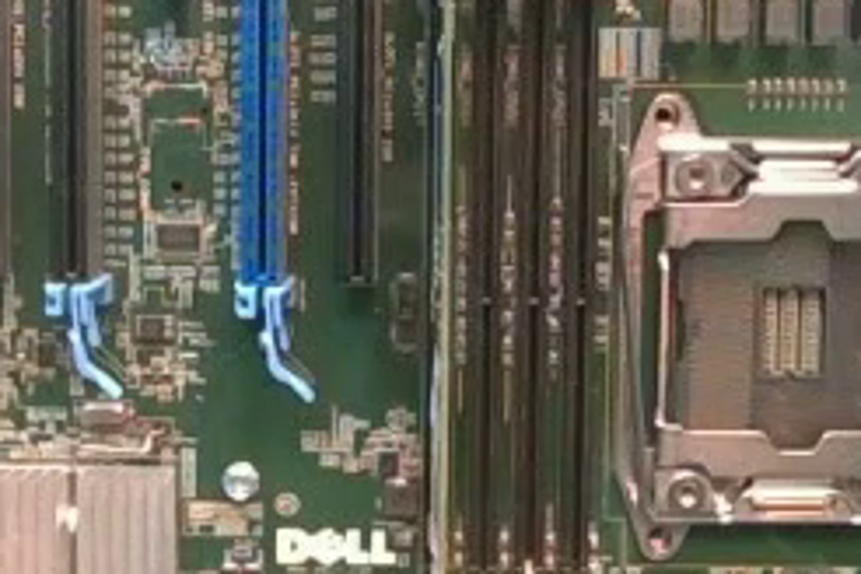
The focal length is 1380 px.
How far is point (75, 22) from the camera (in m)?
0.298
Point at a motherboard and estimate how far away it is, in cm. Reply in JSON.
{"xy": [397, 152], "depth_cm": 30.6}
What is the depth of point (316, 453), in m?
0.310
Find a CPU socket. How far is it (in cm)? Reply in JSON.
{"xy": [796, 327], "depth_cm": 30.6}
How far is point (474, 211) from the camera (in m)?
0.305
